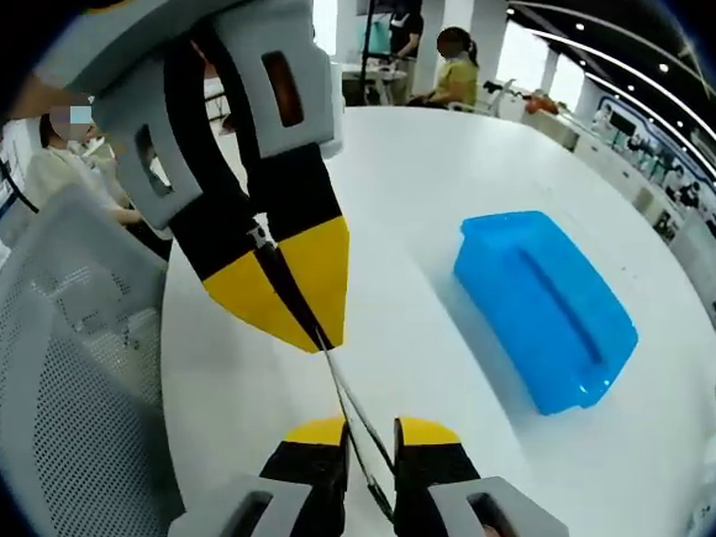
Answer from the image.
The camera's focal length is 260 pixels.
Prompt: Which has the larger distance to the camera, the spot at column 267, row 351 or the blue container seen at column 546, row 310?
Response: The blue container seen at column 546, row 310.

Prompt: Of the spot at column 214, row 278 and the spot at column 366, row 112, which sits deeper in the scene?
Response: The spot at column 366, row 112.

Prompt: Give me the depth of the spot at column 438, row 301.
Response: 20.7cm.

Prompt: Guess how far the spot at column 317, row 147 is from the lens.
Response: 6.6cm.

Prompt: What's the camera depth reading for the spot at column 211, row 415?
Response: 13.8cm.

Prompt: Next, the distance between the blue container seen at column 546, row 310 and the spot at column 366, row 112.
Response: 60.0cm.

